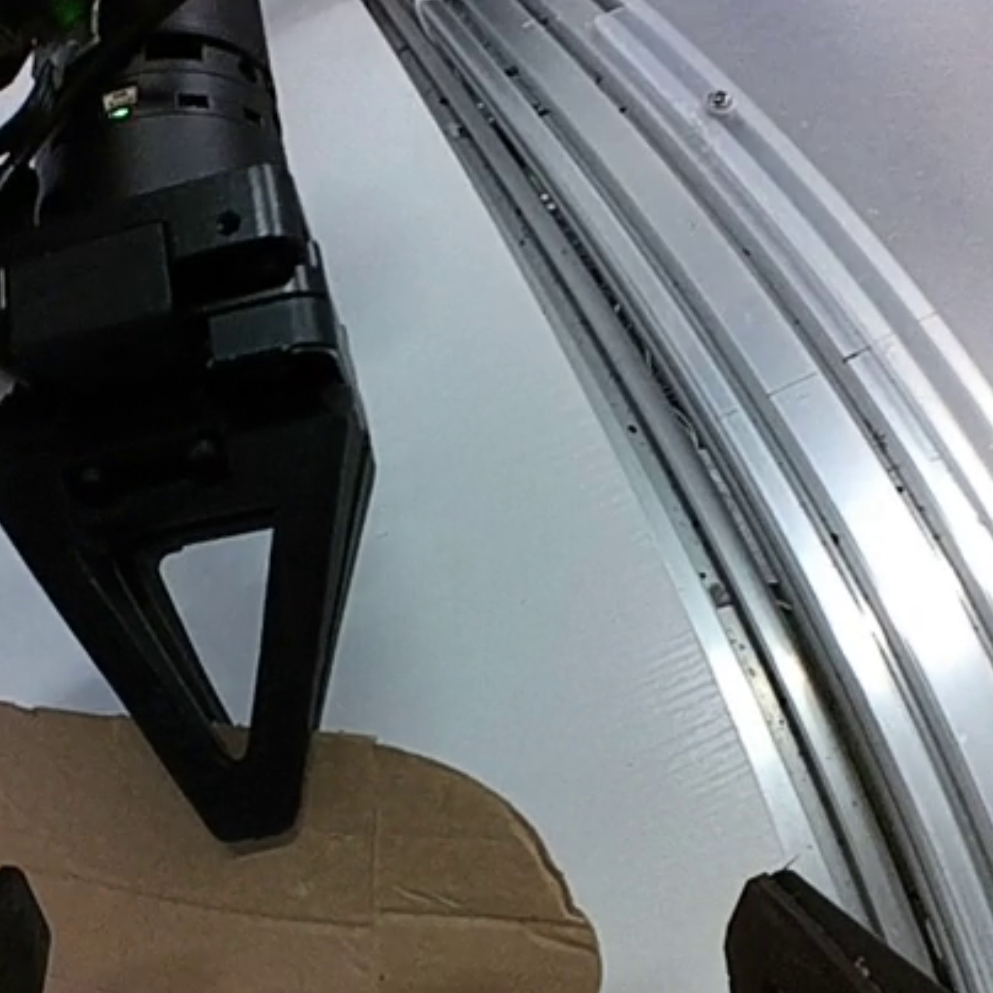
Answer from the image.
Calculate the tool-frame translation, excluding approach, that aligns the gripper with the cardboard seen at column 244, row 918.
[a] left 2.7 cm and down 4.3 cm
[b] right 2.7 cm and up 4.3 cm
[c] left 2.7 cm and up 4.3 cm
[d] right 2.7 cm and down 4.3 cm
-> [a] left 2.7 cm and down 4.3 cm
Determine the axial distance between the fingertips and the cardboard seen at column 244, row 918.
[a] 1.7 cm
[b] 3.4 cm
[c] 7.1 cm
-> [b] 3.4 cm
